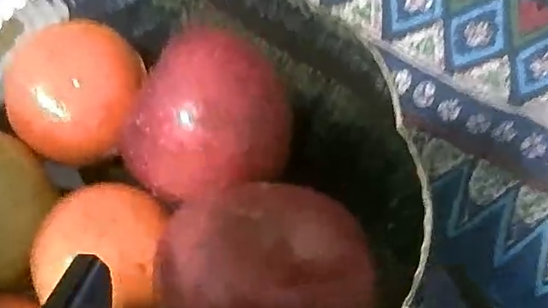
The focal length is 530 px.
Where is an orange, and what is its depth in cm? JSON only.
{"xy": [75, 77], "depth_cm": 21.3}
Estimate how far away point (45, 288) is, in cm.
17.6
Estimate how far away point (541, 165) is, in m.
0.192
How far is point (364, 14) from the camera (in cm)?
24.9
